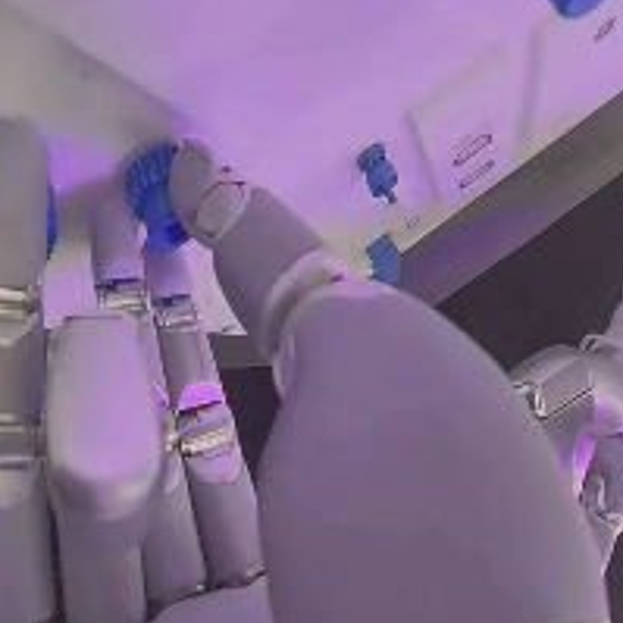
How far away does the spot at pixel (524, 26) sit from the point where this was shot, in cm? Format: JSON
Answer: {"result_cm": 15.0}
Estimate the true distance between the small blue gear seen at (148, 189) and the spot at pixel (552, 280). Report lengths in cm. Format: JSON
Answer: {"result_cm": 75.5}
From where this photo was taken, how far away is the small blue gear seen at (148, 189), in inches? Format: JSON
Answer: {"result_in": 4.5}
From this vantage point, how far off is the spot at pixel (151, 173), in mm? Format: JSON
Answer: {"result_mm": 114}
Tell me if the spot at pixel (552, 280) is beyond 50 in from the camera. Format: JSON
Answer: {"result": false}
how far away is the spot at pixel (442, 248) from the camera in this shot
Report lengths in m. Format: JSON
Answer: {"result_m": 0.401}
